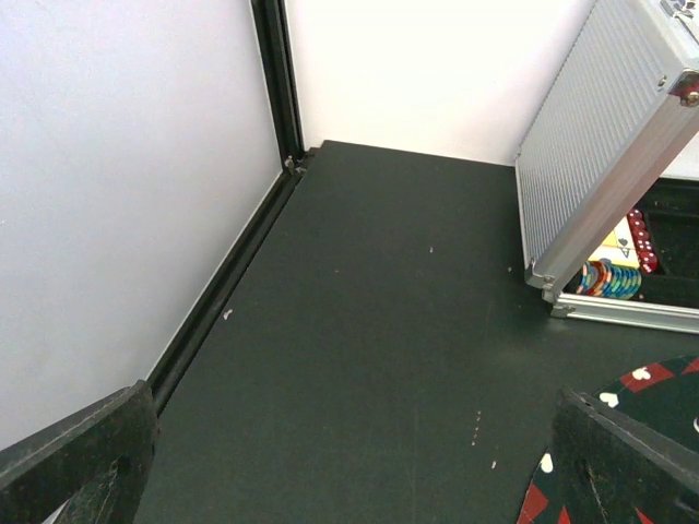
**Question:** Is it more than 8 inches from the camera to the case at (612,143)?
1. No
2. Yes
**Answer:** 2

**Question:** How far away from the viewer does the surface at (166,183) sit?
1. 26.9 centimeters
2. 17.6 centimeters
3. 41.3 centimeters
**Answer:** 3

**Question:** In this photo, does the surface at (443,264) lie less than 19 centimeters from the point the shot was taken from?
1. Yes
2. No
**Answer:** 2

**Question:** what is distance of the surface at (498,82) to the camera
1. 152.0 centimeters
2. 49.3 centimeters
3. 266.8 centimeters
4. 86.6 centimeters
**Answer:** 2

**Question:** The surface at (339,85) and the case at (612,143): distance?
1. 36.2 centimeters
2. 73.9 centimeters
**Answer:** 1

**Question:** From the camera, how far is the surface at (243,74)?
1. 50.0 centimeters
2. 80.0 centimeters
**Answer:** 1

